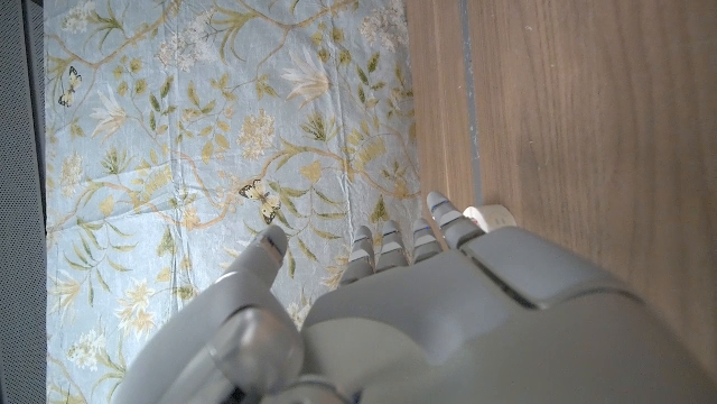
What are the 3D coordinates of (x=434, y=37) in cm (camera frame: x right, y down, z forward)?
(13.2, -25.5, 40.6)

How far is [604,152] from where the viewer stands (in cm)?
14.9

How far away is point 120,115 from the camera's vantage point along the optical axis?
1.740 ft

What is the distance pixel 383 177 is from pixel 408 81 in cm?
20.8

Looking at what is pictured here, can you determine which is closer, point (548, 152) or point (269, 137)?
point (548, 152)

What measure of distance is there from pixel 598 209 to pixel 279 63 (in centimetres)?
55.3

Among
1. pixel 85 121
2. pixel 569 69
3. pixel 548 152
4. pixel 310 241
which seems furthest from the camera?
pixel 85 121

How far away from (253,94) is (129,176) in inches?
11.81

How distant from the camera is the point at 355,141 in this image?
526mm

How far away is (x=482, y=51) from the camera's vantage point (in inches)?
10.66

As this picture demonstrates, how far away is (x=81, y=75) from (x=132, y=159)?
0.801 feet

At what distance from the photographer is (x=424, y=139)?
508 mm

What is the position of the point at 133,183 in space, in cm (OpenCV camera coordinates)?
(-44.9, -4.6, 51.0)

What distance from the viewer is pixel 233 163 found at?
1.617ft

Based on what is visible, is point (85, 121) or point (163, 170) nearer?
point (163, 170)

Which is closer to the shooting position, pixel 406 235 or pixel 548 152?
pixel 548 152

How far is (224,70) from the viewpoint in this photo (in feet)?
1.69

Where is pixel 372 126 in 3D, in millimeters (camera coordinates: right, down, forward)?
(41, -161, 534)

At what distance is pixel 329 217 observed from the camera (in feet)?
1.66

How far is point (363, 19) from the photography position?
0.55 metres

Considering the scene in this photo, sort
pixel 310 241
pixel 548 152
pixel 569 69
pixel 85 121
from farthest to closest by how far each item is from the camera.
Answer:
pixel 85 121 > pixel 310 241 > pixel 548 152 > pixel 569 69

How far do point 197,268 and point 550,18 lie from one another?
1.901ft

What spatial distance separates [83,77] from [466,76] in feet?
2.61
